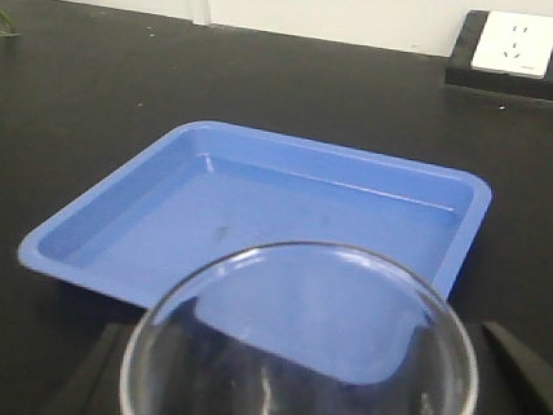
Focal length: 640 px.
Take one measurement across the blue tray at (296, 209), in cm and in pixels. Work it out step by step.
Real span ≈ 36.9 cm
Endpoints: (48, 219), (487, 203)
Span in the image = √((487 − 48)² + (219 − 203)²) = 439 px
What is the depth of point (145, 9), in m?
1.095
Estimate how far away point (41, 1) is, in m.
1.169
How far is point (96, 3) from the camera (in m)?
1.140
